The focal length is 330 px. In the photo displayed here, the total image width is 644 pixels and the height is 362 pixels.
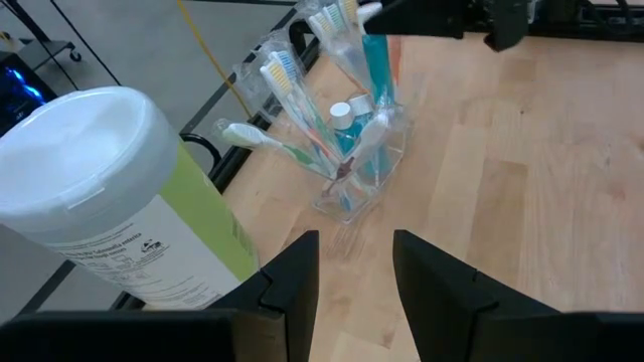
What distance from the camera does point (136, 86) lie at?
7.355 feet

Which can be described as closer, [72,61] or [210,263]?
[210,263]

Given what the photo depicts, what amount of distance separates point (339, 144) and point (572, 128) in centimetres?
30.1

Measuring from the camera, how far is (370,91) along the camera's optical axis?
0.353 metres

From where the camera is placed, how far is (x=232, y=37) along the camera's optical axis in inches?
96.20

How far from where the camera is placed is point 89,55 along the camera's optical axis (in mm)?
2619

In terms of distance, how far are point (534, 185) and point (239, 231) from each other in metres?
0.324

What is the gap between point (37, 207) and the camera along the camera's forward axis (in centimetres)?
16.2

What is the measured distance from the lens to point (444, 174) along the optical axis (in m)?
0.392

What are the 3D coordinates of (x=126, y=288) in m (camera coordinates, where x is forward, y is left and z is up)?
(0.234, 0.144, -0.075)

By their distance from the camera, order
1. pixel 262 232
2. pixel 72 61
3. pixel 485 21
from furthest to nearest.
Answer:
pixel 72 61
pixel 262 232
pixel 485 21

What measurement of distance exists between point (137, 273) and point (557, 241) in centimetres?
37.4

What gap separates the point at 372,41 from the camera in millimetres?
296

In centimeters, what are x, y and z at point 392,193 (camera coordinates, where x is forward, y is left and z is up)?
(38.7, -8.1, -1.1)

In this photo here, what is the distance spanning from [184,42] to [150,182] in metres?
2.760

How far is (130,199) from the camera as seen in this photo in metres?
0.181

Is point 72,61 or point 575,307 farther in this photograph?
point 72,61

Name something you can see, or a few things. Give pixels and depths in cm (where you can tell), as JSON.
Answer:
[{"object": "clear plastic cup", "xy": [364, 189]}, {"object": "tube", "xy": [379, 66], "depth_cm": 31.4}, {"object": "white cap", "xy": [343, 114], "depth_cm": 33.9}]
